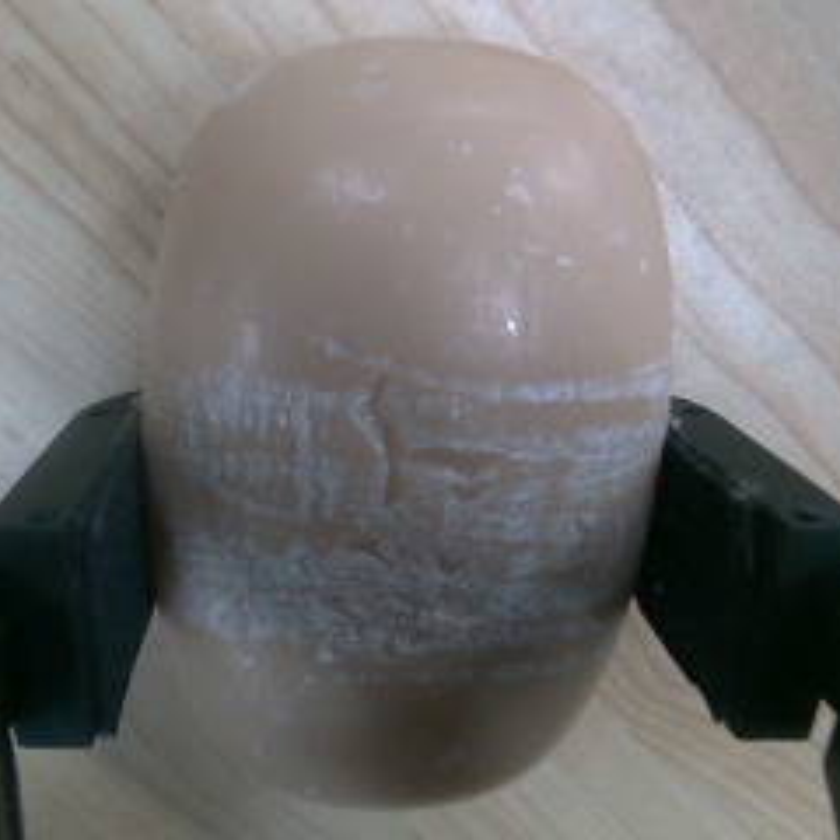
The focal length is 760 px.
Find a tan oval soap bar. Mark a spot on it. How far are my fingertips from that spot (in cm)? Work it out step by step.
Where the fingertips would meet: pixel (405, 463), depth ≈ 11.2 cm
Tan oval soap bar: pixel (411, 334), depth ≈ 6.5 cm
Ahead = object depth - fingertip depth = 6.5 - 11.2 = -4.7 cm
Right of the fingertips ≈ -0.3 cm
Down from the fingertips ≈ -1.4 cm
Straight-line distance = √(ahead² + right² + down²) = √((-4.7)² + (-0.3)² + (-1.4)²) = 4.9 cm
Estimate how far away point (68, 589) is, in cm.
6.5
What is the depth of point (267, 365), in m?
0.07
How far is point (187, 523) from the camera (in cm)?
7.7
